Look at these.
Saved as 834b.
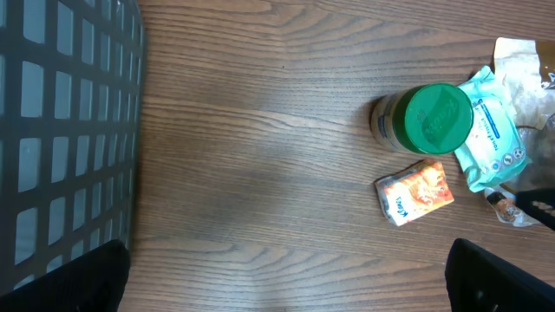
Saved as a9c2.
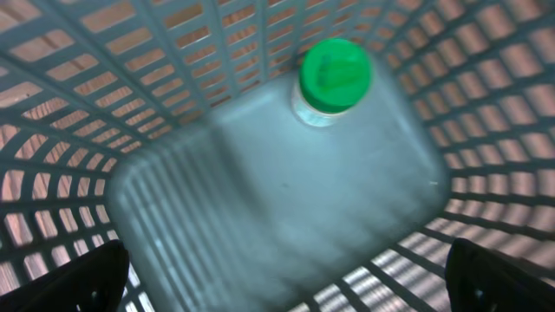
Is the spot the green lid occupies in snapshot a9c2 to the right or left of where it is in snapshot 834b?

left

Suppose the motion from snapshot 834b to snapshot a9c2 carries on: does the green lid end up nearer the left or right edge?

left

